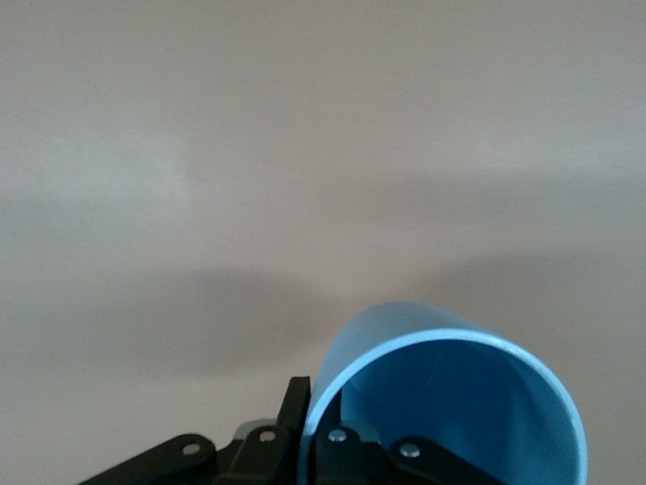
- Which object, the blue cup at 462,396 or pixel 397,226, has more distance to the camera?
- That would be pixel 397,226.
